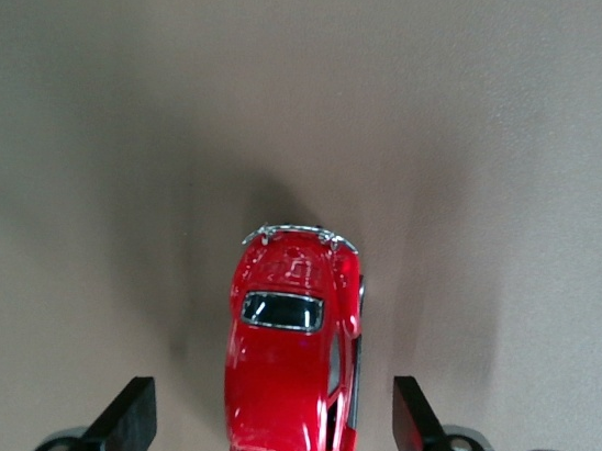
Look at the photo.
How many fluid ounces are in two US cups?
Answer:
16 fluid ounces
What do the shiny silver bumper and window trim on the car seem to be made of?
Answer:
Chrome-coloured metal or plastic
From where this photo was taken, how far away is the surface at [456, 167]? No need to be exact.
Answer:
Approx. 136 millimetres.
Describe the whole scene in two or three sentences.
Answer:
A shiny red toy car with a rounded body and a chrome bumper sits on a plain greyish surface. Two dark gripper fingers reach in from the bottom edge, one on each side of the car. Soft shadows fall across the surface around it.
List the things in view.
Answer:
A red toy car, two black gripper fingers, a plain grey surface
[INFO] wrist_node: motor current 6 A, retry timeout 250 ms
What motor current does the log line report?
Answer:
6 A
How far is the surface at [160, 108] beyond the toy near [289, 365] as seen from the camera? No need to be exact.
Answer:
Approx. 31 millimetres.
